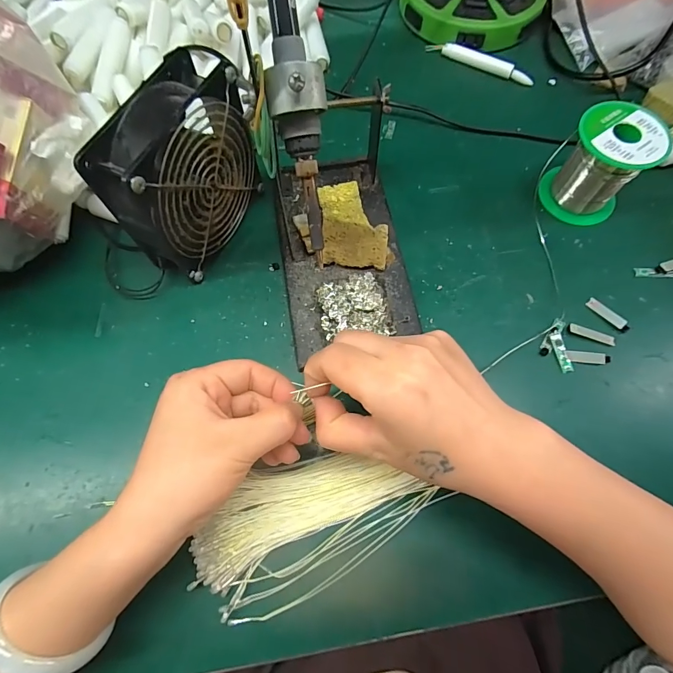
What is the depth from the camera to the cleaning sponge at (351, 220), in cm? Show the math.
Edge pixels: (353, 181), (353, 267)
True span parallel to the image plane ≈ 7.4 cm
Apparent span = 267 - 181 = 86 px
Focal length ≈ 380 px
Depth = focal length · true span / apparent span = 380 · 7.4 / 86 = 32.7 cm
